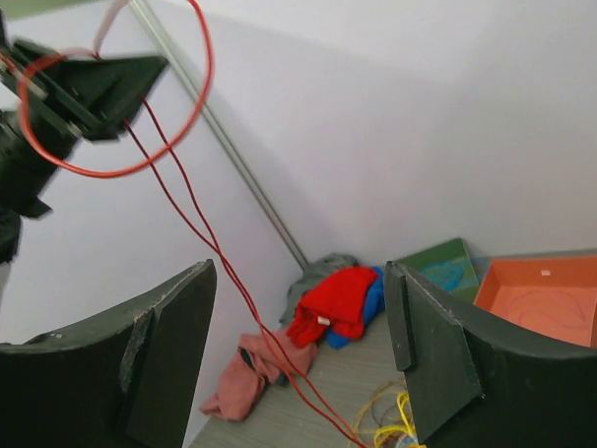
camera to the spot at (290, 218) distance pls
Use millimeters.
1172
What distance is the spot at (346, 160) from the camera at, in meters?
0.92
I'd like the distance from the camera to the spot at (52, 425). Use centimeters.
6
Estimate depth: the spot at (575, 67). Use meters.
0.57
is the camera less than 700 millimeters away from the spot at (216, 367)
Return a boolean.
false
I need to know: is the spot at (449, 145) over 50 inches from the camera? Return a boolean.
false
